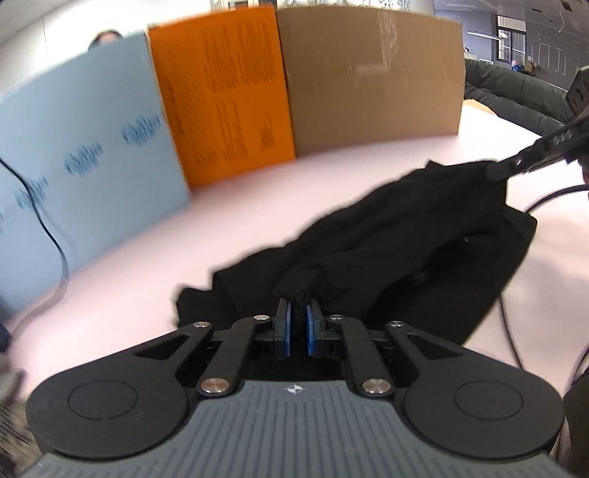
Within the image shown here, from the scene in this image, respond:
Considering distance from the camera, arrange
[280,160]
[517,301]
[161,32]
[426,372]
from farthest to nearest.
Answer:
[280,160]
[161,32]
[517,301]
[426,372]

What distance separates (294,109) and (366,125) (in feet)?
0.487

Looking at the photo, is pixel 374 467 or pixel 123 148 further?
pixel 123 148

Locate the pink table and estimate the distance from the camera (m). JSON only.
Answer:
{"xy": [258, 191], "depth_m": 0.420}

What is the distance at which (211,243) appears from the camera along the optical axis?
33.6cm

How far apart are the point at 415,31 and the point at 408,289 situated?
49.8cm

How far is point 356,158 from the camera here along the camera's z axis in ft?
1.560

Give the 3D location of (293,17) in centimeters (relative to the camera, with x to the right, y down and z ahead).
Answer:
(-0.2, -35.0, 32.2)

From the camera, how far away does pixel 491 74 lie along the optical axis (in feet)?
3.887

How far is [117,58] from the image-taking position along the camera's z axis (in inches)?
9.06

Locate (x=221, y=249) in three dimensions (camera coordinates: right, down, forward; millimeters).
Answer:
(-89, 9, 325)

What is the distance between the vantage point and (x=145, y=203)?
358 millimetres

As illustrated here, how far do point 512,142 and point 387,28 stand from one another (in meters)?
0.462

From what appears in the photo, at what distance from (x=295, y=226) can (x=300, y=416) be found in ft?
0.963

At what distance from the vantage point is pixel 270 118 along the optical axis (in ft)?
1.378

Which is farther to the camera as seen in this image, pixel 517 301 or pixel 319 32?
pixel 319 32

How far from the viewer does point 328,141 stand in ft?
1.599

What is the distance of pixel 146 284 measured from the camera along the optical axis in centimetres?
29.0
